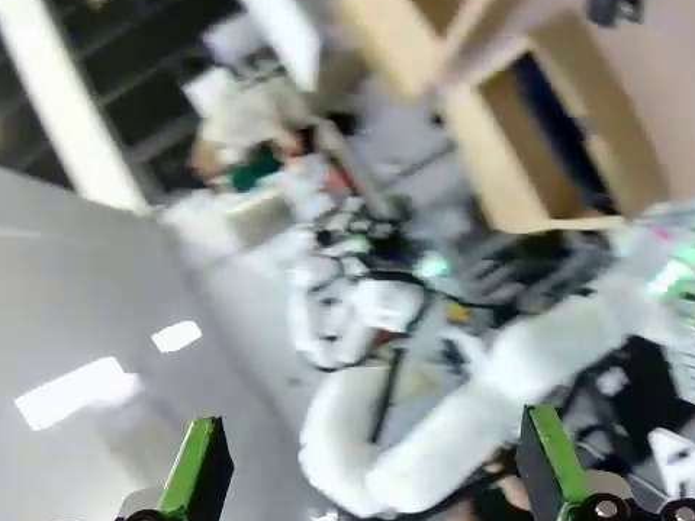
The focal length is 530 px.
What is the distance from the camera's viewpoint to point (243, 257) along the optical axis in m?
6.162

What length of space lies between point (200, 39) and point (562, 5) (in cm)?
536.9

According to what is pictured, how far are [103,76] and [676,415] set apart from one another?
5.562 metres

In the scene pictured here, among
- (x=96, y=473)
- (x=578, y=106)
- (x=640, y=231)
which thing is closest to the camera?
(x=578, y=106)

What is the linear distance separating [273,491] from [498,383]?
3842 mm

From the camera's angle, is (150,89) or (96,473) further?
(150,89)

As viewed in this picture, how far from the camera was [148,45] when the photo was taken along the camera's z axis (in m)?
4.958

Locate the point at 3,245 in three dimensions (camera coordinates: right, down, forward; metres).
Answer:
(-1.970, -0.110, 2.589)

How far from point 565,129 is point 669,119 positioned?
0.128 meters

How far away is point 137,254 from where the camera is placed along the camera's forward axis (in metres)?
4.574

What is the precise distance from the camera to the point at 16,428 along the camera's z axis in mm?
1834

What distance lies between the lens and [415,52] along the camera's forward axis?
775mm

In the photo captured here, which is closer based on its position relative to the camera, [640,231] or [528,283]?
[640,231]

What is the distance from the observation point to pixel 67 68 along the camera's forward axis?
14.829ft

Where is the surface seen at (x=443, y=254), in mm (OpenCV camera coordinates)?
(423, -28, 2310)

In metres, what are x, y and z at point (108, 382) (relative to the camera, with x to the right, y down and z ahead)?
(-1.399, 0.698, 2.810)

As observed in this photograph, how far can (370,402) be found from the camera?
2.938ft

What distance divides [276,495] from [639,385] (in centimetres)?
312.0

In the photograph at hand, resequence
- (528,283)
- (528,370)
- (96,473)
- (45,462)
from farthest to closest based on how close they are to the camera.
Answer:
(528,283) > (96,473) > (45,462) > (528,370)

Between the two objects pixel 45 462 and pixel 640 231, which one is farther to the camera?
pixel 45 462

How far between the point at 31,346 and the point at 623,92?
268.0 cm

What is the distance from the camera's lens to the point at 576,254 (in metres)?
2.482

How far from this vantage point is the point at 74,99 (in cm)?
459.4
